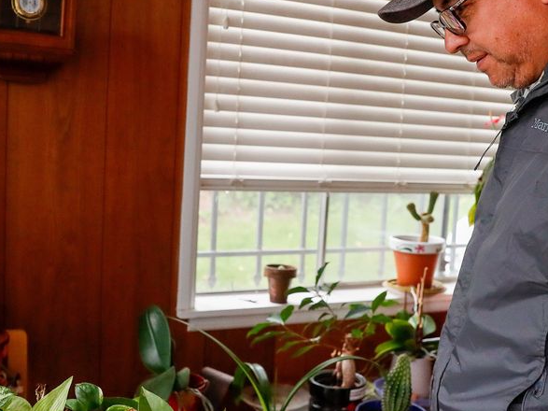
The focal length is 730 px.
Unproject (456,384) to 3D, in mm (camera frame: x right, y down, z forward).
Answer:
(290, 285, 1152)

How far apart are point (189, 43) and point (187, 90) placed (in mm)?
136

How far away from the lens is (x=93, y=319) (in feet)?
6.98

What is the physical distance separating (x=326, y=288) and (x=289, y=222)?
306 cm

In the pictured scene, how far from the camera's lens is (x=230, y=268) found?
5.00 meters

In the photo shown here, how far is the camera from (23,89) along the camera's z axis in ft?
6.37

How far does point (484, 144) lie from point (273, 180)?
3.16ft

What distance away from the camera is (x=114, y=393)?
2.17m

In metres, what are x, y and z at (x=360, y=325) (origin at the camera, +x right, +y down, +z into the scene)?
(0.25, 0.35, 2.12)

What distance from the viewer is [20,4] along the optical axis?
1.80 metres

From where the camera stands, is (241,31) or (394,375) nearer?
(394,375)

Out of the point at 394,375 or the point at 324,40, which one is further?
the point at 324,40

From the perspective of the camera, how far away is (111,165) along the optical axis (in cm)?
208

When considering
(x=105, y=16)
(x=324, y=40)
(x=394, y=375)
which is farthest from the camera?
(x=324, y=40)

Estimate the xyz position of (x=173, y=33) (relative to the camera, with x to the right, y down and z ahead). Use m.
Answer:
(-0.29, -0.50, 2.12)

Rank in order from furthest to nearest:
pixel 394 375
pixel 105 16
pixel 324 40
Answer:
pixel 324 40 > pixel 105 16 > pixel 394 375

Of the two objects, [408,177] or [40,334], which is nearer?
[40,334]

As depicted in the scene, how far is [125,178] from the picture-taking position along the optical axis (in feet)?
6.91

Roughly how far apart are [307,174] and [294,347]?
1.92ft

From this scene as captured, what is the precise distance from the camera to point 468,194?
2.81m

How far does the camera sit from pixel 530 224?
1052mm

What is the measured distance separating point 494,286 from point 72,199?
4.31 ft

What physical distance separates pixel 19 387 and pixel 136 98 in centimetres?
84
